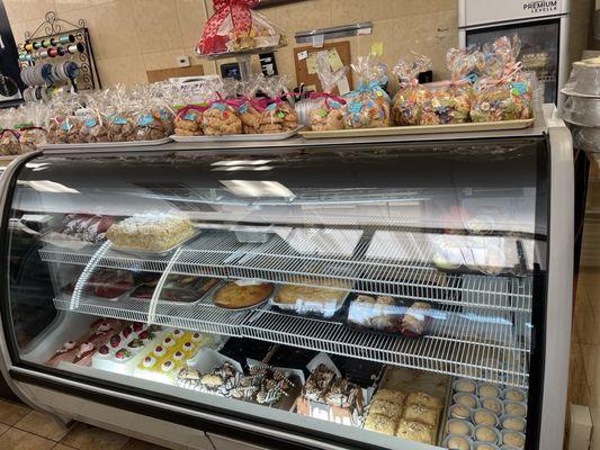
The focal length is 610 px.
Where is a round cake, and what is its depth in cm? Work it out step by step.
Pixel: (242, 295)
Edge pixels: (213, 299), (272, 290)
Apparent size = sqrt((272 - 213)**2 + (299 - 290)**2) = 60 px
Real size ~ 20.4 cm
Depth = focal length * real size / apparent size = 610 * 20.4 / 60 = 207.4 cm
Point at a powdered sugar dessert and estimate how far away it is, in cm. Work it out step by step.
Pixel: (150, 232)
Edge pixels: (106, 235), (193, 228)
Apparent size = sqrt((193 - 106)**2 + (235 - 228)**2) = 87 px
Real size ~ 29.3 cm
Depth = focal length * real size / apparent size = 610 * 29.3 / 87 = 205.4 cm
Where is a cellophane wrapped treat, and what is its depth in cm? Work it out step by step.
Pixel: (503, 86)
Edge pixels: (499, 120), (508, 38)
Apparent size = sqrt((508 - 499)**2 + (120 - 38)**2) = 82 px
Real size ~ 21.1 cm
Depth = focal length * real size / apparent size = 610 * 21.1 / 82 = 157.0 cm
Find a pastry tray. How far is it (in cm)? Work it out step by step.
Pixel: (421, 128)
Edge pixels: (302, 135), (531, 124)
Apparent size = sqrt((531 - 302)**2 + (135 - 124)**2) = 229 px
Real size ~ 61.3 cm
Depth = focal length * real size / apparent size = 610 * 61.3 / 229 = 163.3 cm
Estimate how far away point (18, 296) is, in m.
2.196
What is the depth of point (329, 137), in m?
1.713
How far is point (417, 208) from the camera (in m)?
1.637
